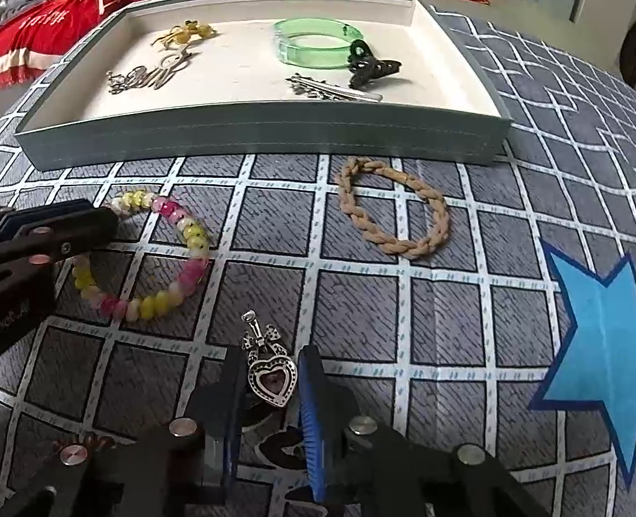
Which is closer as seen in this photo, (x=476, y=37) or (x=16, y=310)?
(x=16, y=310)

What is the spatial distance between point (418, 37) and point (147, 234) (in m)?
0.287

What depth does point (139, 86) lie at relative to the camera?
0.714 ft

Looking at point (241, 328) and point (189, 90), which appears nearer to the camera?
point (241, 328)

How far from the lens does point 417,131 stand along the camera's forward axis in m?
0.171

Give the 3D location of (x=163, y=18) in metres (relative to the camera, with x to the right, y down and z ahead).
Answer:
(-0.142, -0.240, 0.272)

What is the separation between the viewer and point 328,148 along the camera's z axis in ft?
0.598

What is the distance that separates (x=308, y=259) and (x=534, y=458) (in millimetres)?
130

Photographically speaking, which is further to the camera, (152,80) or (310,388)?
(152,80)

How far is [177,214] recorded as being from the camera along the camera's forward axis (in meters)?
0.160

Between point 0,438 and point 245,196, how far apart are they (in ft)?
0.546

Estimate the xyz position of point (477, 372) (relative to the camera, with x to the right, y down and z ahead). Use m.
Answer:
(0.065, 0.044, 0.129)

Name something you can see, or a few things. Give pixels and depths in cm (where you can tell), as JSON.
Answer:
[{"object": "silver heart-shaped charm", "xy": [273, 375], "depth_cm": 12.3}, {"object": "blue star", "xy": [607, 337]}, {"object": "braided tan bracelet", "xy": [396, 209]}]

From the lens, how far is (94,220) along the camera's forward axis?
0.443 feet

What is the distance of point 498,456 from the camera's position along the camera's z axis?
0.364 ft

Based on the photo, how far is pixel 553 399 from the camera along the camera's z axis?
0.401 ft

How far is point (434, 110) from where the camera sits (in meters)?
0.158

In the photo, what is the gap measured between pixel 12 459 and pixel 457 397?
0.187 metres
